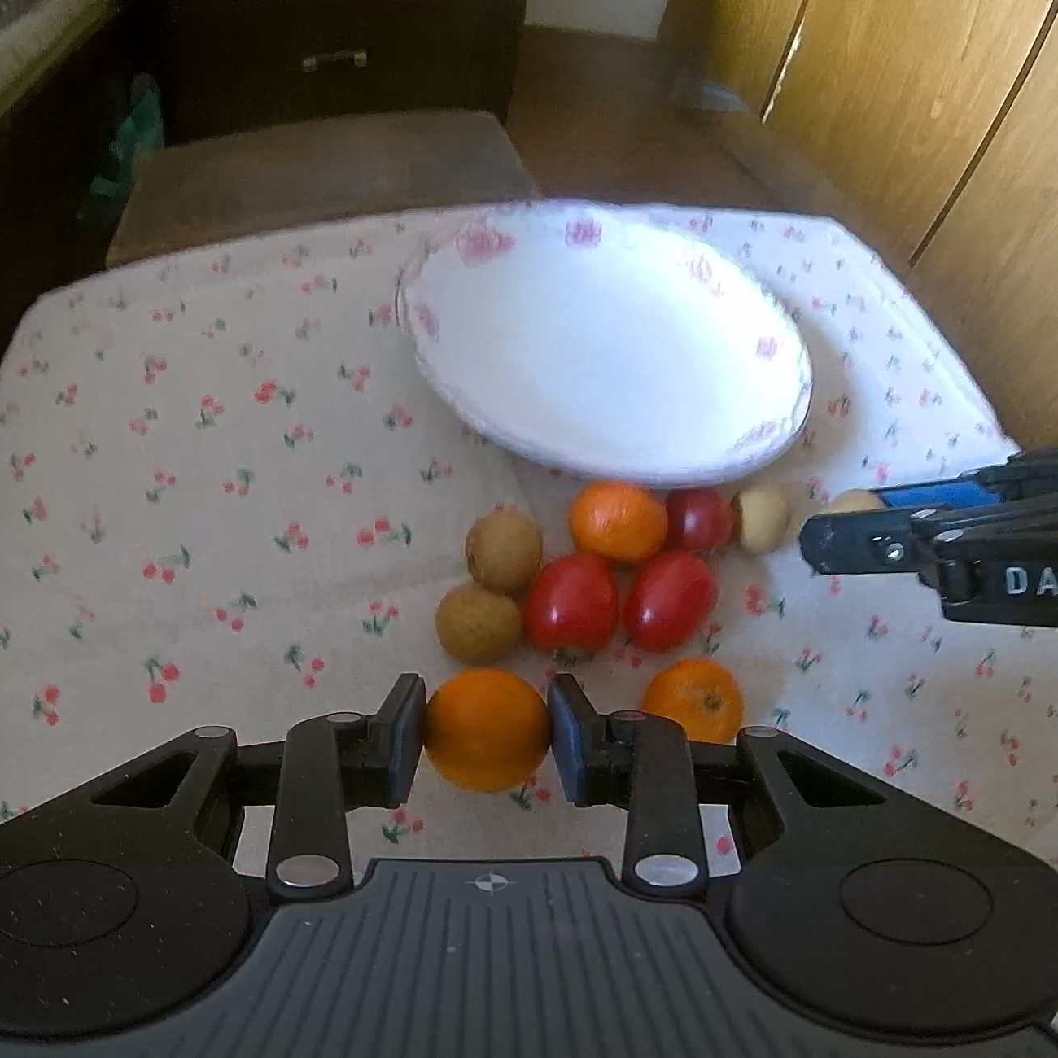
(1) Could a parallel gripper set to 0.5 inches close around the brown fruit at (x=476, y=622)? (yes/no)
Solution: no
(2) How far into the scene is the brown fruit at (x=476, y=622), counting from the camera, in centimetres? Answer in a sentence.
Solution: From the viewpoint of this photo, the brown fruit at (x=476, y=622) is 18.1 centimetres away.
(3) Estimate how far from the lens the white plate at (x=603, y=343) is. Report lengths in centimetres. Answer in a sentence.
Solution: In this image, the depth of the white plate at (x=603, y=343) is roughly 26.6 centimetres.
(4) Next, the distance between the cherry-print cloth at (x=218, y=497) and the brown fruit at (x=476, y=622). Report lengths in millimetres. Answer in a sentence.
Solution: The Euclidean distance from the cherry-print cloth at (x=218, y=497) to the brown fruit at (x=476, y=622) measures 112 millimetres.
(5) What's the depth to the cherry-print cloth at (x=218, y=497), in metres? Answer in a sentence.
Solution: The z-distance from the camera to the cherry-print cloth at (x=218, y=497) is 0.214 metres.
